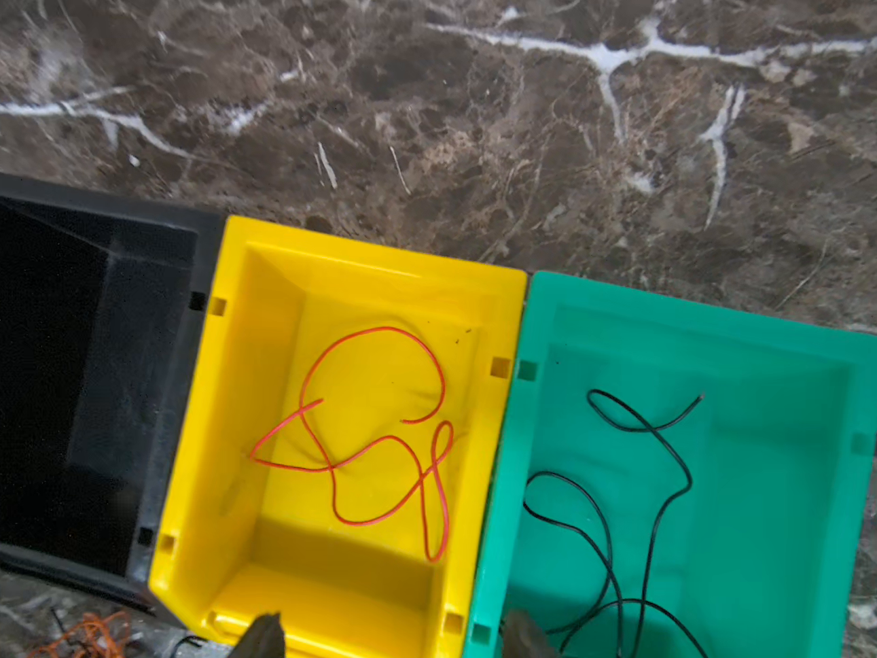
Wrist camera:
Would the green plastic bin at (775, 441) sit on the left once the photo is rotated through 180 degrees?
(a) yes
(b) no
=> a
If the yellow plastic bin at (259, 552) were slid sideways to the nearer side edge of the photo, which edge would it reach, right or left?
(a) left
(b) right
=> a
